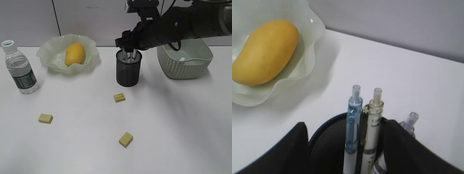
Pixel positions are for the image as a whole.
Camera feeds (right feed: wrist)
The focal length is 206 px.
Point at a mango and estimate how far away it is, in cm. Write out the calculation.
Location: (264, 52)
Edges: (247, 85), (286, 20)
Span in the image = sqrt((286 - 247)**2 + (85 - 20)**2) = 76 px
Real span ~ 11.0 cm
Depth = focal length * real span / span in the image = 206 * 11.0 / 76 = 29.8 cm
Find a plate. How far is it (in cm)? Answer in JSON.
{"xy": [311, 40], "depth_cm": 30.6}
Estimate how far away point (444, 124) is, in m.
0.25
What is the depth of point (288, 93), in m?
0.29
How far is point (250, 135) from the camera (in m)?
0.27
